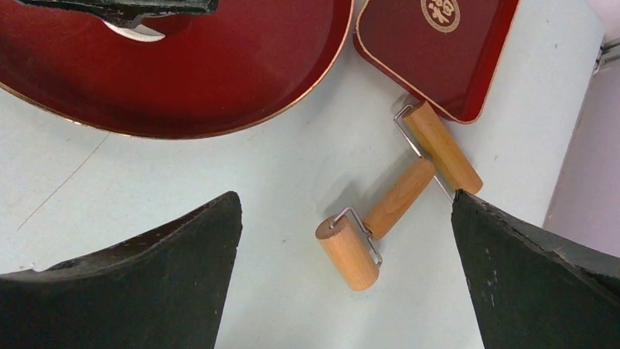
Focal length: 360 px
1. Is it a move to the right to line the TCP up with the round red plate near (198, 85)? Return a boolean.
false
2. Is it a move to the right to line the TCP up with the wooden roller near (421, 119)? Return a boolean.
true
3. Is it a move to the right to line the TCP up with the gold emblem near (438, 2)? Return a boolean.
true
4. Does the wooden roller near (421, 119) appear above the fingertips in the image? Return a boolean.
true
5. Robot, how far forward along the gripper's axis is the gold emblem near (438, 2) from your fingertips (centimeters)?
about 30.1 centimeters
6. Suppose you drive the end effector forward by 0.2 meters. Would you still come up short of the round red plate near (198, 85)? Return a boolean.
false
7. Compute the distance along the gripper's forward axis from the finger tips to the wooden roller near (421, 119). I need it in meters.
about 0.158 meters
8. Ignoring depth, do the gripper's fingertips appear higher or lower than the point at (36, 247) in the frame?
higher
